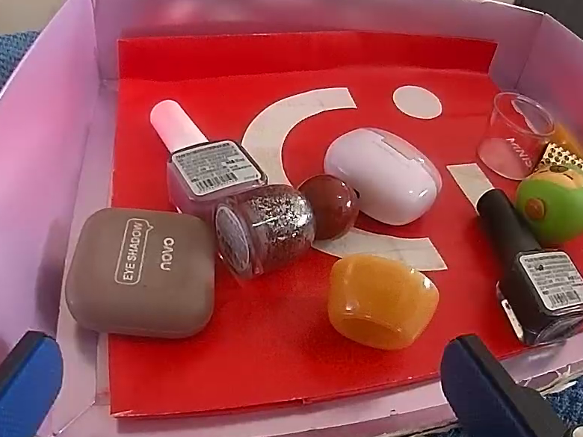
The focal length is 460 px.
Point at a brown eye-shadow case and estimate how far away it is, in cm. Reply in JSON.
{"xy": [141, 283], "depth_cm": 14.2}
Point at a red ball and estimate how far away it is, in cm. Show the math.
Location: (329, 206)
Edge pixels: (321, 174), (343, 235)
Size in the image = sqrt((343 - 321)^2 + (235 - 174)^2) = 65 px
True size ≈ 2.5 cm
Depth = focal length * true size / size in the image = 460 * 2.5 / 65 = 17.7 cm
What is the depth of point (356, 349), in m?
0.152
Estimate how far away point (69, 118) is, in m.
0.197
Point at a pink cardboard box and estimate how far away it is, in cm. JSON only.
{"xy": [7, 149], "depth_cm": 13.1}
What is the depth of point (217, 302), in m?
0.162
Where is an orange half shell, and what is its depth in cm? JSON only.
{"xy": [382, 302], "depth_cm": 13.4}
